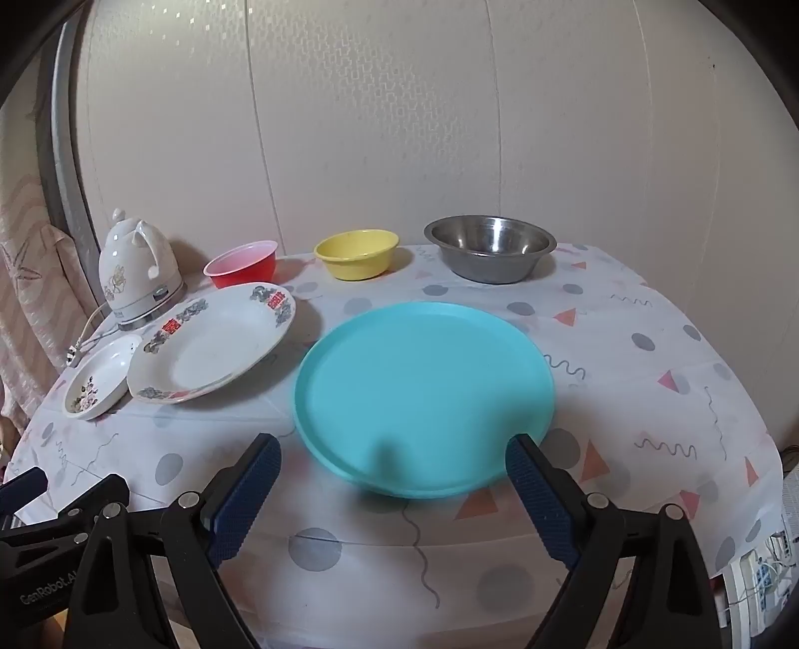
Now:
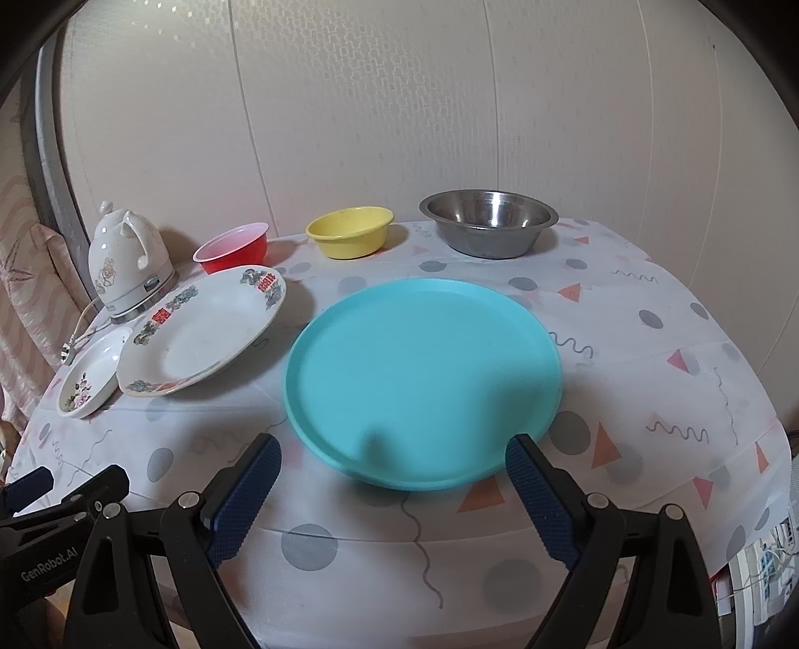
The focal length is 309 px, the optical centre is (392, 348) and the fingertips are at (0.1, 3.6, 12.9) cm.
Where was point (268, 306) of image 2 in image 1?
[278, 323]
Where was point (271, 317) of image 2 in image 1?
[281, 334]
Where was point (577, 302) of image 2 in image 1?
[571, 327]
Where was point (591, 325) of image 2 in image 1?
[584, 348]
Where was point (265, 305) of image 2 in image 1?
[275, 322]
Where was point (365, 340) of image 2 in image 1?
[370, 359]
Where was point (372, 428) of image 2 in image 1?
[377, 440]
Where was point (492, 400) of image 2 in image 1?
[490, 416]
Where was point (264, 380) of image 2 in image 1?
[273, 394]
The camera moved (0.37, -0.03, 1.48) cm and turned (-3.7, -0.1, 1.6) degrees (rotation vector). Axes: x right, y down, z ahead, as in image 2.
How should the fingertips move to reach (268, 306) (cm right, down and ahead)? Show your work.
Same point in image 1: (278, 323)
Lens distortion: small
Without the rotation = (278, 323) rotated by (3.7, 0.1, -1.6) degrees = (277, 306)
Disparity in x = 277 - 268 = 9 px, too small to triangulate
Depth by eye ≈ 26.0 cm
Right of the camera ≈ -11.1 cm
Down from the camera ≈ -3.8 cm
From the fingertips = (right, down, depth) - fingertips = (-11.1, -3.8, 26.0) - (0.1, 3.6, 12.9) = (-11.2, -7.4, 13.1) cm
Between the fingers? no
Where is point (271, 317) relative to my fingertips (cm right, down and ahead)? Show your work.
Same point in image 1: (281, 334)
Lens distortion: small
Without the rotation = (281, 334) rotated by (3.7, 0.1, -1.6) degrees = (280, 317)
Disparity in x = 280 - 271 = 9 px, too small to triangulate
Depth by eye ≈ 23.2 cm
Right of the camera ≈ -9.7 cm
Down from the camera ≈ -2.4 cm
From the fingertips = (right, down, depth) - fingertips = (-9.7, -2.4, 23.2) - (0.1, 3.6, 12.9) = (-9.8, -6.0, 10.3) cm
Between the fingers? no
